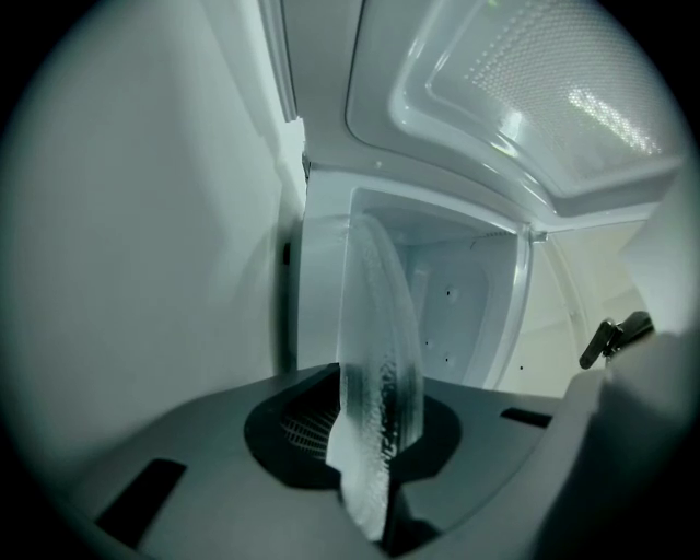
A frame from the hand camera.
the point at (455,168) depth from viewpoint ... 2.7 inches
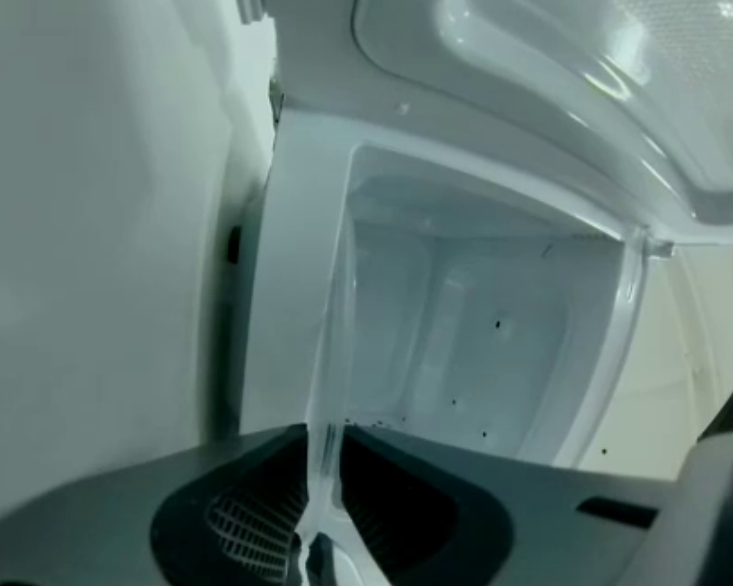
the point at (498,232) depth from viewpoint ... 9.9 inches
